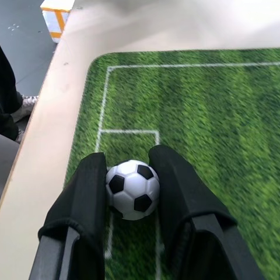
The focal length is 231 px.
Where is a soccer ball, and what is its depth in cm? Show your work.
Location: (133, 189)
Edge pixels: (129, 161), (137, 219)
Apparent size = √((137 − 129)² + (219 − 161)²) = 59 px
Physical size ≈ 2.1 cm
Distance from the camera = focal length × physical size / apparent size = 231 × 2.1 / 59 = 8.2 cm
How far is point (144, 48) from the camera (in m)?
0.157
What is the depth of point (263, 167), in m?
0.102
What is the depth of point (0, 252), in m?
0.099
